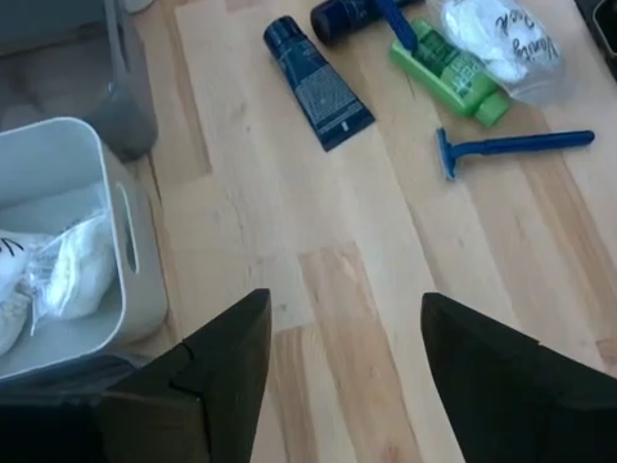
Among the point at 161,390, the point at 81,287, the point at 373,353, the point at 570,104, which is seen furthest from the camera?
the point at 570,104

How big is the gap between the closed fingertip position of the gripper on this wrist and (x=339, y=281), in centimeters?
18.8

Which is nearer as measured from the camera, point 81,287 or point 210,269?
point 81,287

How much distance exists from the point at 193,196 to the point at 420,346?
0.649 ft

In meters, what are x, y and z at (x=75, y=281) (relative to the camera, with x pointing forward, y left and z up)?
(0.244, 0.138, -0.029)

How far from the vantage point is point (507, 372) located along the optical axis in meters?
0.068

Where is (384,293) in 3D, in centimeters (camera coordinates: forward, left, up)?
(29.2, -5.4, -4.4)

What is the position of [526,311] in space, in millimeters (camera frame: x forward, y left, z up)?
(285, -150, -55)

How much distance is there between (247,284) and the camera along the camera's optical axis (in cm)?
29.9

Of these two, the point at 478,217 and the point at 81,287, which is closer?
the point at 81,287

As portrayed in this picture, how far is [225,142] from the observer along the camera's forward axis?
1.065ft

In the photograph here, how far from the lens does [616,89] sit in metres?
0.318

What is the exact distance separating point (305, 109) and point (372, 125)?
53 mm

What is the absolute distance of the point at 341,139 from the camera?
1.045 ft

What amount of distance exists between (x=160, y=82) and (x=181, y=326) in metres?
0.196

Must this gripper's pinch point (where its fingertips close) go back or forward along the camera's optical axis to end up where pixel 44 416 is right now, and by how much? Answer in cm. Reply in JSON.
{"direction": "back", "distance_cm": 7.4}

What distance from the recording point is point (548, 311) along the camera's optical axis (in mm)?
284

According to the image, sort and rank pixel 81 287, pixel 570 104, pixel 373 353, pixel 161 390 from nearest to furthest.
pixel 161 390 → pixel 81 287 → pixel 373 353 → pixel 570 104

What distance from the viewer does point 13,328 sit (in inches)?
11.03

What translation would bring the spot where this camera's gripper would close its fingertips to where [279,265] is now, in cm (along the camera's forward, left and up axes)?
(19.1, 3.1, -0.5)

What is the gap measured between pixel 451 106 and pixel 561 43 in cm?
11.2

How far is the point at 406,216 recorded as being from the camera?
304mm

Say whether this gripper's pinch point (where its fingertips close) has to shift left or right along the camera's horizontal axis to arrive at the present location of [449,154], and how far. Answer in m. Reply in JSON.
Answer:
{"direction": "right", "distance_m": 0.092}

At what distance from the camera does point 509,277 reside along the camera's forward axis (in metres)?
0.290

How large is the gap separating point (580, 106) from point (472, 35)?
10.5cm

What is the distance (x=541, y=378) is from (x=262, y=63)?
1.071ft
